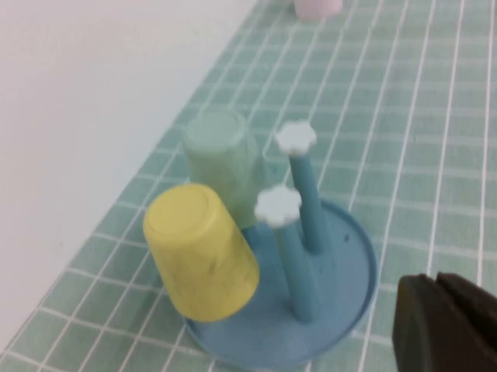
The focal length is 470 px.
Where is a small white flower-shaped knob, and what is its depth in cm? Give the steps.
Location: (278, 204)
Edge pixels: (255, 206), (299, 206)
Span in the image = 299 − 255 = 44 px
True span ≈ 2.9 cm
Depth = focal length × true span ÷ span in the image = 470 × 2.9 ÷ 44 = 31.0 cm
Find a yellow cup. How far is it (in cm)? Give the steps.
Location: (206, 263)
Edge pixels: (168, 190), (230, 314)
Span in the image = √((230 − 168)² + (314 − 190)²) = 139 px
True span ≈ 10.3 cm
Depth = focal length × true span ÷ span in the image = 470 × 10.3 ÷ 139 = 34.8 cm
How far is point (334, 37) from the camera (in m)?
0.67
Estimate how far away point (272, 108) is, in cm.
59.9
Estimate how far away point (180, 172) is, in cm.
55.6
